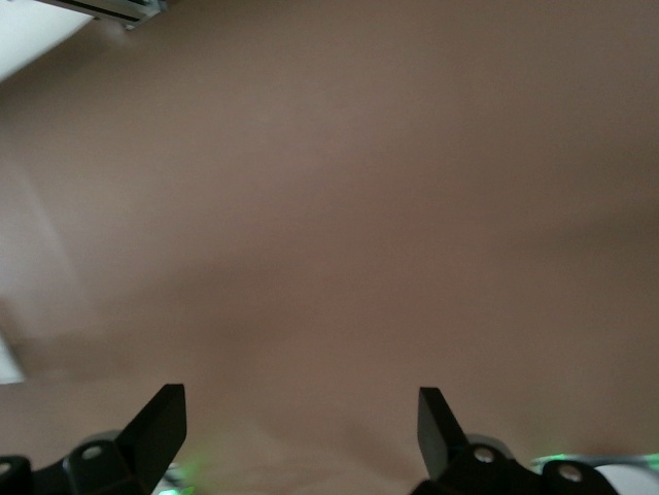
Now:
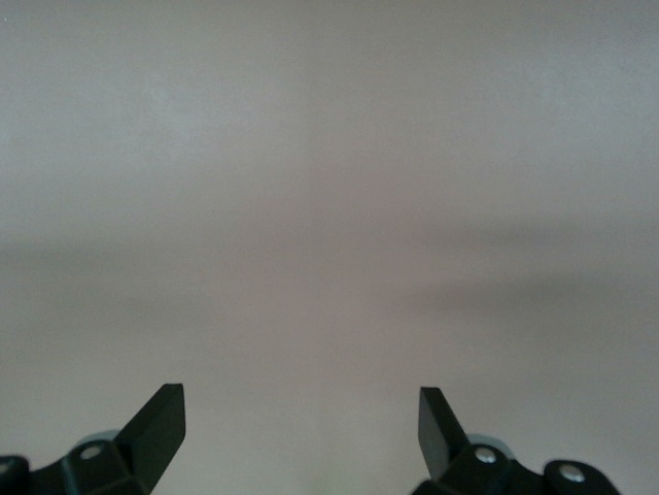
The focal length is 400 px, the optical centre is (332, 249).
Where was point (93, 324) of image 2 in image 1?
[302, 304]
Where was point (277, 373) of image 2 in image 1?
[468, 324]
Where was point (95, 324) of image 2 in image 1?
[303, 304]
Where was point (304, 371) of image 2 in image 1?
[494, 318]
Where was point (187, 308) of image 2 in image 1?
[376, 278]
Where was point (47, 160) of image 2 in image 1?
[245, 179]
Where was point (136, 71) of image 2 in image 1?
[297, 86]
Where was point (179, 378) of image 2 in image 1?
[379, 340]
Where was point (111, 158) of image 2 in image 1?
[291, 164]
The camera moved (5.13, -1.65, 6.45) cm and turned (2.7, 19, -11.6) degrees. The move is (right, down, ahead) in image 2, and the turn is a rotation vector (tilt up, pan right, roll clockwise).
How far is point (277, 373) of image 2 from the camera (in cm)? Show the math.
Same point in image 1: (468, 324)
Lens distortion: small
Without the rotation = (468, 324) rotated by (-2.7, -19, 11.6) degrees = (313, 351)
Disparity in x = 313 - 277 = 36 px
Pixels from centre = 313 - 332 = -19 px
Depth = (focal length · move right - pixels from centre · move ahead) / disparity = (400 · 5.13 - (-19) · 6.45) / 36 = (2052 - (-122.55)) / 36 = 2174.55 / 36 = 60.4 cm
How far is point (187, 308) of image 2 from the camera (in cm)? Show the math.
Same point in image 1: (376, 278)
Lens distortion: small
Without the rotation = (376, 278) rotated by (-2.7, -19, 11.6) degrees = (233, 293)
Disparity in x = 233 - 187 = 46 px
Pixels from centre = 233 - 332 = -99 px
Depth = (focal length · move right - pixels from centre · move ahead) / disparity = (400 · 5.13 - (-99) · 6.45) / 46 = (2052 - (-638.55)) / 46 = 2690.55 / 46 = 58.5 cm
